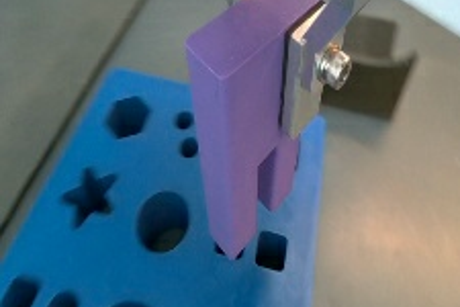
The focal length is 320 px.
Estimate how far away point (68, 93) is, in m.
0.38
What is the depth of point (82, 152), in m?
0.29
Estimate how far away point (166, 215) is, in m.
0.29
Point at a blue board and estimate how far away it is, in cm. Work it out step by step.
Location: (93, 275)
Edge pixels: (18, 237), (313, 261)
Apparent size = sqrt((313 - 18)^2 + (261 - 237)^2) = 296 px
Real size: about 23.2 cm
Distance from the camera = focal length * real size / apparent size = 320 * 23.2 / 296 = 25.1 cm
